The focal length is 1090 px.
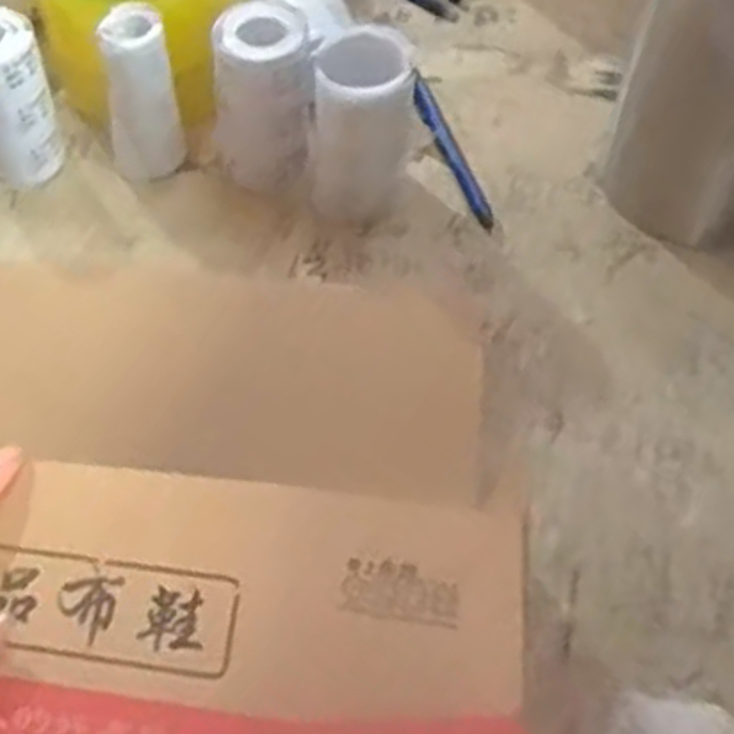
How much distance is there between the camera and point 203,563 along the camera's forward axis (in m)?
0.385

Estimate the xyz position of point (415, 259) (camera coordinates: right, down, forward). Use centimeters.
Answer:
(2.6, -6.0, 60.2)

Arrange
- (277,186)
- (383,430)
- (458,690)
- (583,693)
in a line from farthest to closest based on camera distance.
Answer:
(277,186) → (383,430) → (583,693) → (458,690)

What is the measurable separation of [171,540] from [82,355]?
20.5 cm

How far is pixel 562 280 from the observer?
0.597 m

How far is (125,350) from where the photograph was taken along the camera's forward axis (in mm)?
571

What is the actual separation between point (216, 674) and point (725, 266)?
0.378 meters

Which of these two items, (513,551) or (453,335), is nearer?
(513,551)

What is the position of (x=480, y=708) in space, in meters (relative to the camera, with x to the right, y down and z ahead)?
(0.034, 0.104, 0.366)

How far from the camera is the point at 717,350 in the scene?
584mm

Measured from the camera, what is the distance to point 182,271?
1.940 ft

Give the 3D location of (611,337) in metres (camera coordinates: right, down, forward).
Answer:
(0.124, -0.017, 0.581)

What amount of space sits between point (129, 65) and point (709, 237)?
33.2 centimetres

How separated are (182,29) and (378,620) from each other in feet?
1.277

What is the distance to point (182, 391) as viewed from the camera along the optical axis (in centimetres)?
56.7

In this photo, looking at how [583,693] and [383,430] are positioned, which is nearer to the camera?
[583,693]

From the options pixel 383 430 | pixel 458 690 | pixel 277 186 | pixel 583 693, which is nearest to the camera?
pixel 458 690

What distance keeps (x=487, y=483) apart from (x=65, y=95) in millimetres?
368

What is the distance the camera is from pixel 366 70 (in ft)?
1.805

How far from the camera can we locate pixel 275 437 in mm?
559

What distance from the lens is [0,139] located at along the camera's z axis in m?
0.593

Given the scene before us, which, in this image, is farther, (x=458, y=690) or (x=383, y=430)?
(x=383, y=430)

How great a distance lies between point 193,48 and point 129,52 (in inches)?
2.81
